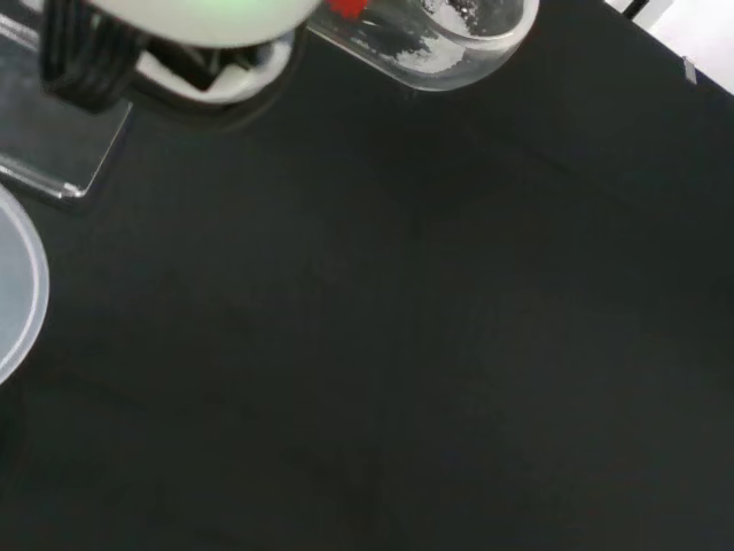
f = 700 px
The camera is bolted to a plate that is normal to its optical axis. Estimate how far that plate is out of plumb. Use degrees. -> 49
